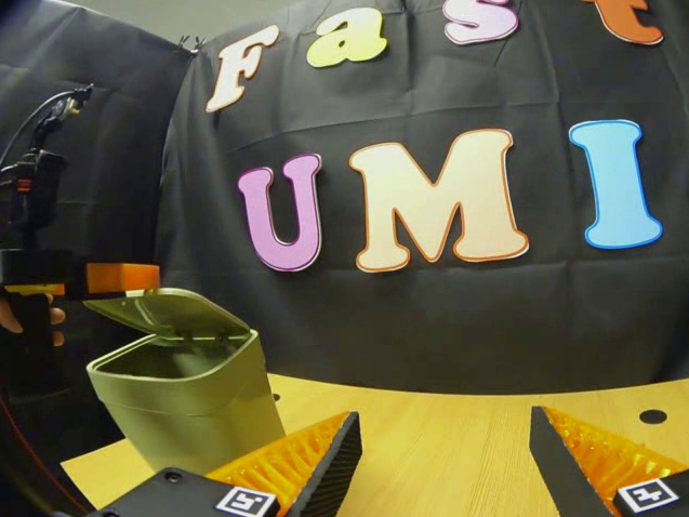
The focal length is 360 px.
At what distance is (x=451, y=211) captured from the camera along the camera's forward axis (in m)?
0.714

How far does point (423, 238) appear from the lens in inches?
29.32

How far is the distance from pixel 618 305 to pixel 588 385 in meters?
0.228

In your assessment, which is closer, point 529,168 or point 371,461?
point 371,461

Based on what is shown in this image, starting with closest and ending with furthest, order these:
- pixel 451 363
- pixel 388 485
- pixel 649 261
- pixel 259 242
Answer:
pixel 388 485, pixel 649 261, pixel 451 363, pixel 259 242

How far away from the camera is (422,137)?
0.732m

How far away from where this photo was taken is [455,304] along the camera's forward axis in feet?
2.365

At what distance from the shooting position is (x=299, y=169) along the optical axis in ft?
2.816

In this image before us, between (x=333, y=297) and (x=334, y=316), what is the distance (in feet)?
0.173

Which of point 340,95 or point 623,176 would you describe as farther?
point 340,95

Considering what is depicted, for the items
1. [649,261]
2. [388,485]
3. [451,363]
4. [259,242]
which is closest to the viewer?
[388,485]

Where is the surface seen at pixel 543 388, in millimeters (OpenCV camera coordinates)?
(433, 347, 640)

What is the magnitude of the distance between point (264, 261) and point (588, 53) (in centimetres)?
103.6

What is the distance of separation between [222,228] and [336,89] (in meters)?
0.546

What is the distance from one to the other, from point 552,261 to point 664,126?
0.470 metres

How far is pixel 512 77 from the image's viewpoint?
0.632m

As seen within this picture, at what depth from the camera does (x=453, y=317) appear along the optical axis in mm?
725

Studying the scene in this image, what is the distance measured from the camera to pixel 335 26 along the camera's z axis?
0.821 m

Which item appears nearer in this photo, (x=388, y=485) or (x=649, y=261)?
(x=388, y=485)

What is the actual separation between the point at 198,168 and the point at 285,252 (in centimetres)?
48.5

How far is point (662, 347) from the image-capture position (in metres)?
0.503

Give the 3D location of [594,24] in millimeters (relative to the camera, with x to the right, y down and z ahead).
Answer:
(571, -710, 515)

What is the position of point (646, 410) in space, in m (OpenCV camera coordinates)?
(0.565, 0.359, 0.424)
